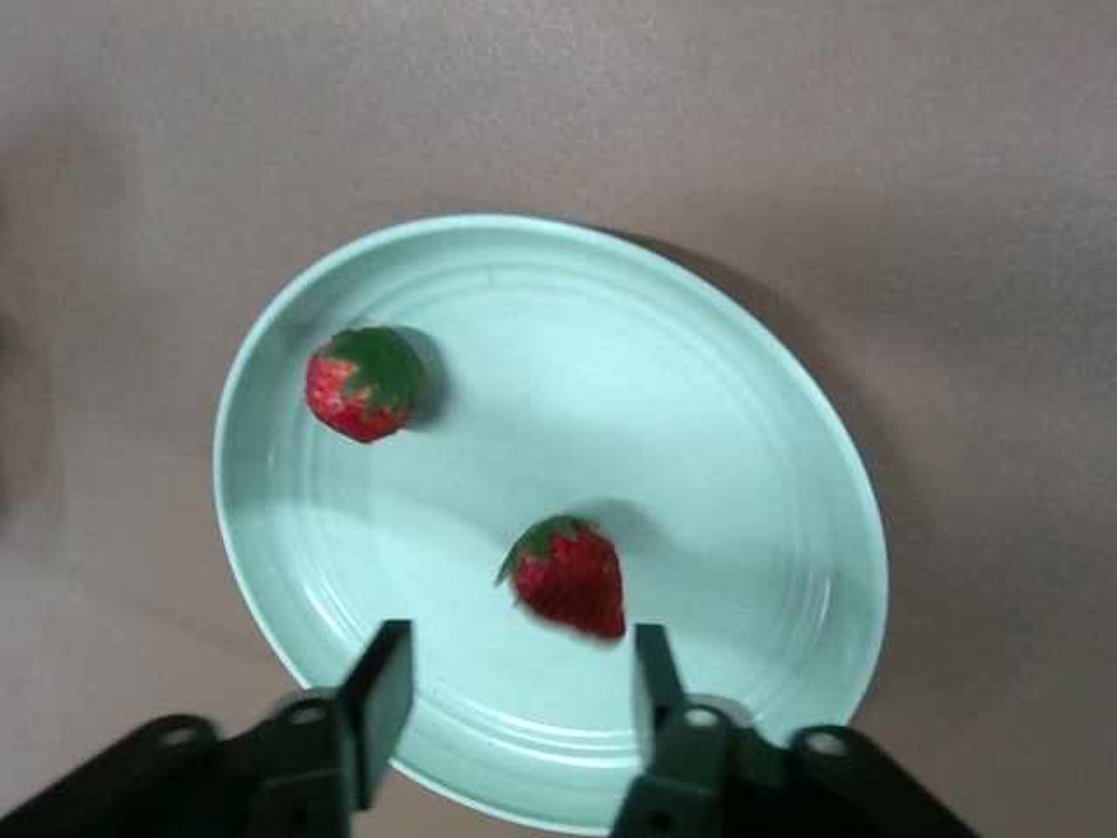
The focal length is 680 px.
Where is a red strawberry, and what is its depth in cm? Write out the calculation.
Pixel: (367, 374)
Edges: (344, 433), (379, 328)
Size in the image = sqrt((379 - 344)^2 + (433 - 328)^2) = 111 px
Real size: about 3.0 cm
Depth = focal length * real size / size in the image = 680 * 3.0 / 111 = 18.4 cm
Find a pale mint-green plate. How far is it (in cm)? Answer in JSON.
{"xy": [603, 384], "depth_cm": 18.9}
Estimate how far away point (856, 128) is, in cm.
15.3
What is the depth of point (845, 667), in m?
0.18
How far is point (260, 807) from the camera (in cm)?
8.5
